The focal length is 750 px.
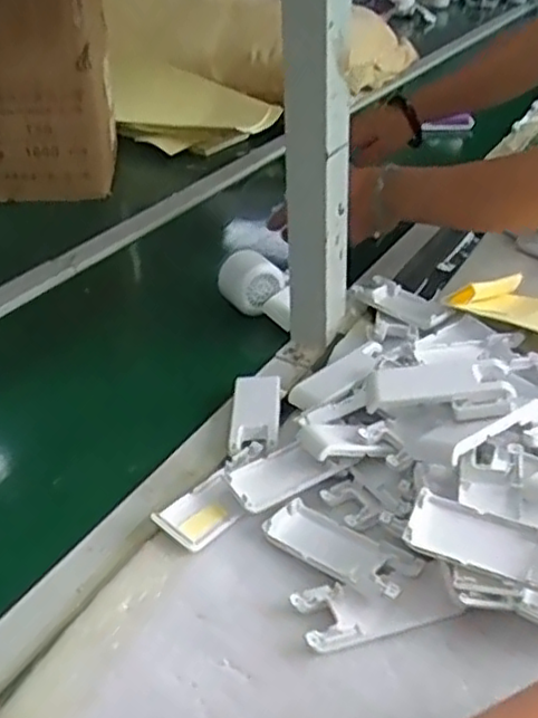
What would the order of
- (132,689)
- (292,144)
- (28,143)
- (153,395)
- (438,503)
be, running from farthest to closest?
(153,395) > (28,143) > (292,144) > (438,503) > (132,689)

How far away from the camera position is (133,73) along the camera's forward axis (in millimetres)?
1346

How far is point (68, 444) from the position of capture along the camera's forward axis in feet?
3.513

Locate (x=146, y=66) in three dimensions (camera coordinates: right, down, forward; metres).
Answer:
(-0.214, -0.513, 1.324)

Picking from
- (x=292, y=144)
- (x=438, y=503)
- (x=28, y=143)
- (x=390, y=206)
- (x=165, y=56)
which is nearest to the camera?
(x=438, y=503)

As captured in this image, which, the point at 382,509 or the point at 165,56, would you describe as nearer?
the point at 382,509

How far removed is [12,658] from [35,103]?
0.747 m

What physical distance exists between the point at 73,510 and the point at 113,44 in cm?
81.4

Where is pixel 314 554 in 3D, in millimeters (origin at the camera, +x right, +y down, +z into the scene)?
(29, 127, 489)

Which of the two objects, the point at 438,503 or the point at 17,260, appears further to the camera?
the point at 17,260

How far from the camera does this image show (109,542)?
51.7 cm

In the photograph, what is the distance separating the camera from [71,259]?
92.5 centimetres

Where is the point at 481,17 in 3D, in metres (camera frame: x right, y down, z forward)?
(0.651, -1.046, 2.307)

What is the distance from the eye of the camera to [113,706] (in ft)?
1.354

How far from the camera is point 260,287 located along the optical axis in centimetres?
76.1

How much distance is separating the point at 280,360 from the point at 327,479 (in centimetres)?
17.9

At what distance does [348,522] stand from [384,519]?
0.082 feet

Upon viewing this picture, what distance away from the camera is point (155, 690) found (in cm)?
42.1

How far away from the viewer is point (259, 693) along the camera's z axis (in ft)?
1.381

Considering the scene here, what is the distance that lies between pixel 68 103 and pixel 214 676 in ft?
2.587

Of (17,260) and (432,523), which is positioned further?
(17,260)

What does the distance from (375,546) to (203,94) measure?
1001 mm

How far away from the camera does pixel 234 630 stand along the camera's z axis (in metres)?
0.454
